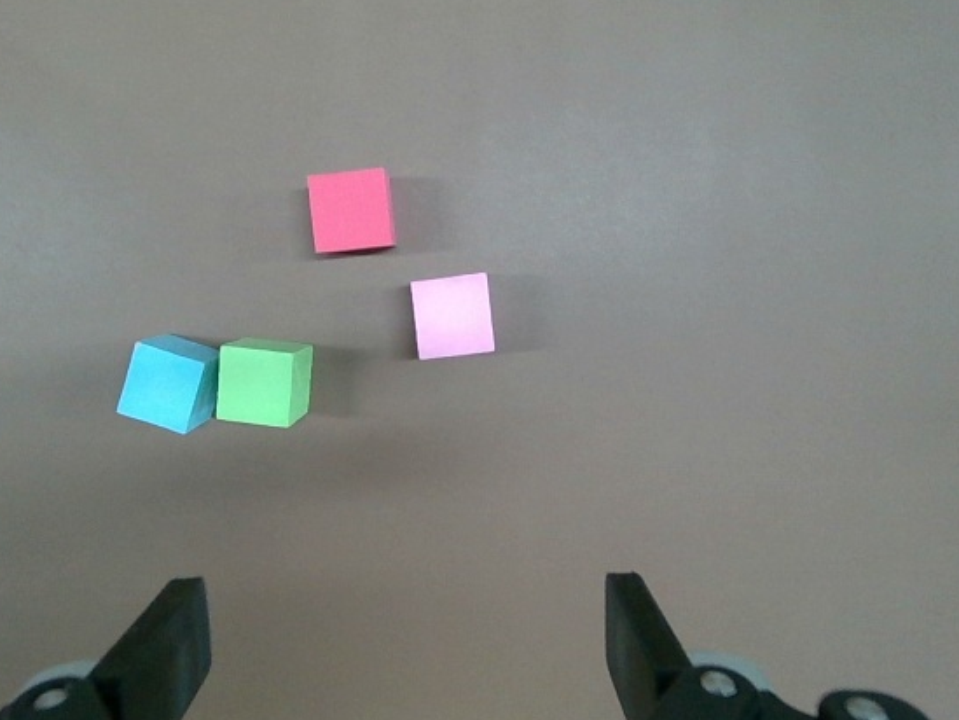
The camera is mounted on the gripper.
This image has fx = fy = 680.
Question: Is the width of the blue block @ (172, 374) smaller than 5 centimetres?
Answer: No.

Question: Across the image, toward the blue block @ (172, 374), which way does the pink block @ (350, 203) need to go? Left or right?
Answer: left

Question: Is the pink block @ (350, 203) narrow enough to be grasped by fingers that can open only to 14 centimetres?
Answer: Yes.

